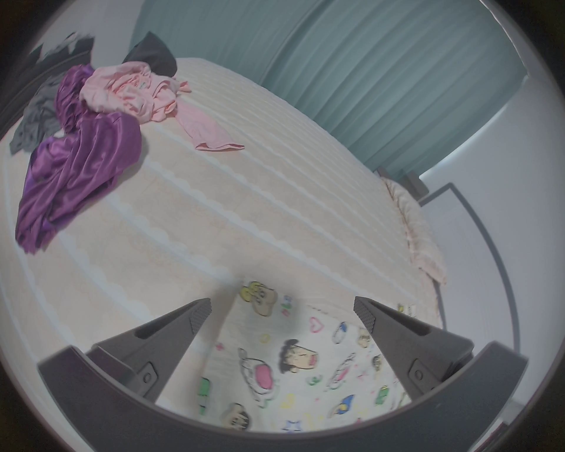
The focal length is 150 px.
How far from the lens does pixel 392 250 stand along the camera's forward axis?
17.80 inches

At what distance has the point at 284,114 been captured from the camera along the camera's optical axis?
1.930 ft

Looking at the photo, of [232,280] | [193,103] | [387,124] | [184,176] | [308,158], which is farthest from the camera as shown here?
[387,124]

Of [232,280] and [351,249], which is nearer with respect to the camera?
[232,280]

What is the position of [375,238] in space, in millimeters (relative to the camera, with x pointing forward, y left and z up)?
(415, -283, -38)

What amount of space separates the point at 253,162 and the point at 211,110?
0.705ft

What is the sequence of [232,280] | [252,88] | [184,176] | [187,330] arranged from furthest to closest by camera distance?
[252,88]
[184,176]
[232,280]
[187,330]

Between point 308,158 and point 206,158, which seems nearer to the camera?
point 206,158

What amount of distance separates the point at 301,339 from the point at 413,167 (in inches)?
66.73

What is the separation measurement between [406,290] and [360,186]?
43.5 cm

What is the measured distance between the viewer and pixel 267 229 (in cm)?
22.9

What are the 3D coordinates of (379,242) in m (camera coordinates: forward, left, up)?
(0.417, -0.300, -0.050)

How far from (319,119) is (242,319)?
131.5cm

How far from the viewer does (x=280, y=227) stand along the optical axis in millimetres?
244

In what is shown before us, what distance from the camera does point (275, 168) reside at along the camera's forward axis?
0.32 metres

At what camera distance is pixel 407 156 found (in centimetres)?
105.2

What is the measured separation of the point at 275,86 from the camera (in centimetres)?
87.9

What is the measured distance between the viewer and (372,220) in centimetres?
46.5

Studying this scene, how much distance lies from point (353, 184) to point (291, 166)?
0.31m

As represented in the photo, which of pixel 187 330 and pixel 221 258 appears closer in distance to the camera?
pixel 187 330

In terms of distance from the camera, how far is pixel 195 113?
0.869 feet

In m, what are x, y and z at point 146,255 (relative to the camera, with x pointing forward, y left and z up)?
(0.128, 0.144, -0.031)

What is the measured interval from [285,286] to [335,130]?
4.186 ft
